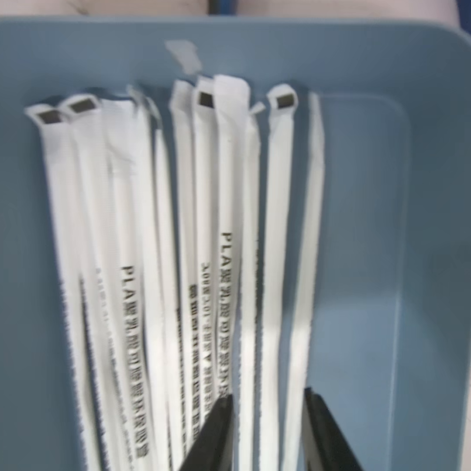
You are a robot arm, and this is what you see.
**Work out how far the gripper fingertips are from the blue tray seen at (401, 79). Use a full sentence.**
From the end effector fingertips to the blue tray seen at (401, 79) it is 0.133 meters.

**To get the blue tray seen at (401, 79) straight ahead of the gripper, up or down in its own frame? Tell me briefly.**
Move up.

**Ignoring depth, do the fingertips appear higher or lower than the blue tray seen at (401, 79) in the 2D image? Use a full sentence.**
In the 2D image, the fingertips appear lower than the blue tray seen at (401, 79).

